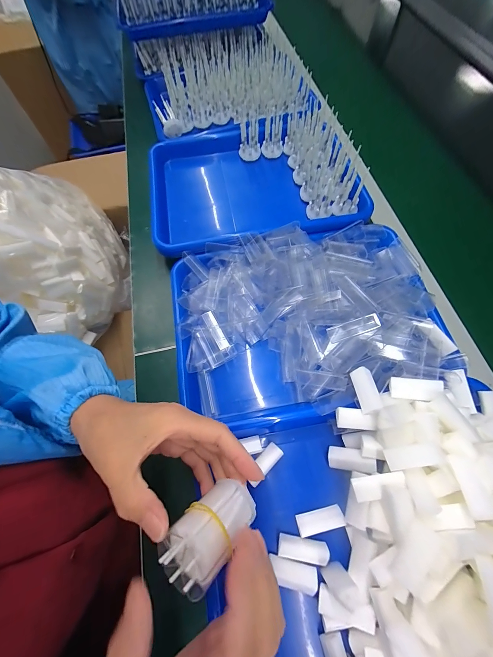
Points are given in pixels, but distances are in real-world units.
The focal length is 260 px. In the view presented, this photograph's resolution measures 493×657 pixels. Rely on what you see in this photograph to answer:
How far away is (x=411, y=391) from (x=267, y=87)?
643mm

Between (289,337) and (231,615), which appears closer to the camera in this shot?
(231,615)

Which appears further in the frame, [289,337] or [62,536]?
[289,337]

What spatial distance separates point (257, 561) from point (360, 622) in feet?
0.51

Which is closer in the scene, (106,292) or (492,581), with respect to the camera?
(492,581)

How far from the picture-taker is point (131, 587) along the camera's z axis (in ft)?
0.49

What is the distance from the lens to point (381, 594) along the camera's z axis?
0.21 m

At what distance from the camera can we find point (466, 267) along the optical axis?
1307 millimetres

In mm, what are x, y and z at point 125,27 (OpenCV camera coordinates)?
(-236, -586, 514)

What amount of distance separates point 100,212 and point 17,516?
0.75 meters

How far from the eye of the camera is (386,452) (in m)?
0.24

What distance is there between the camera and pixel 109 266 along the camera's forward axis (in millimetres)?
573

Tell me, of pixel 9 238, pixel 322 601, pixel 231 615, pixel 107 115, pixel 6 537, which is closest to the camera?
pixel 231 615

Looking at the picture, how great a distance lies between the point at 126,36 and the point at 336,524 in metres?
0.92

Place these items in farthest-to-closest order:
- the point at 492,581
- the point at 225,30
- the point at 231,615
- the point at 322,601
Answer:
the point at 225,30 → the point at 322,601 → the point at 492,581 → the point at 231,615

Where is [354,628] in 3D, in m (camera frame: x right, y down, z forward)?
(0.093, 0.258, 0.227)

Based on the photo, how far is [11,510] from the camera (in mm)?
174

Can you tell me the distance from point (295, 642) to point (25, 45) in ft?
6.65

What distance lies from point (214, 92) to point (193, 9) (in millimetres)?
199

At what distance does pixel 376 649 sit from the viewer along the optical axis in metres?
0.21

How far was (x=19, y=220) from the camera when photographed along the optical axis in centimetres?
42.6

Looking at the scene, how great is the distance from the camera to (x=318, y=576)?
0.25 m

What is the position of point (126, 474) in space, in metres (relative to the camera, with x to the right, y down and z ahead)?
(-0.084, 0.102, 0.185)
